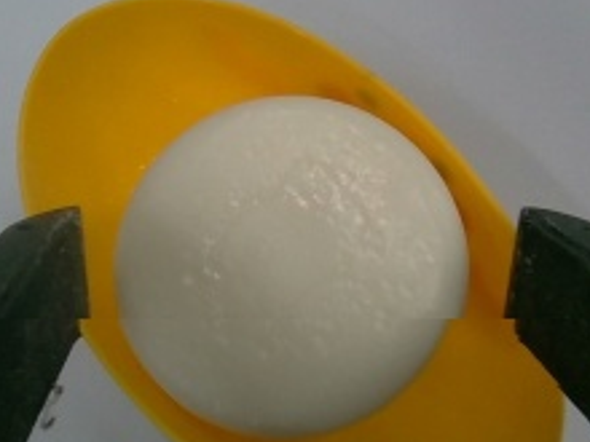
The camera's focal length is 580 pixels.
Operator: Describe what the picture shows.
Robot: A smooth, round white object sits in a yellow oval dish on a pale surface.
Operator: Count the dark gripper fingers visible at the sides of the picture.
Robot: Two gripper fingers.
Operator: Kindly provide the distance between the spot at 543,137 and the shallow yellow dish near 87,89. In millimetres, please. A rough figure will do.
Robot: 120 millimeters
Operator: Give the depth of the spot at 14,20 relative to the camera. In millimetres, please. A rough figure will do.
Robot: 182 millimeters
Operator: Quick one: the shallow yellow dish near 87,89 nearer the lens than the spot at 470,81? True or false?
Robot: True
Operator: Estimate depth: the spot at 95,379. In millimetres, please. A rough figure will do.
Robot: 160 millimeters
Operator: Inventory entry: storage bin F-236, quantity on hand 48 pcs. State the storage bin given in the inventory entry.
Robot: The storage bin is F-236.
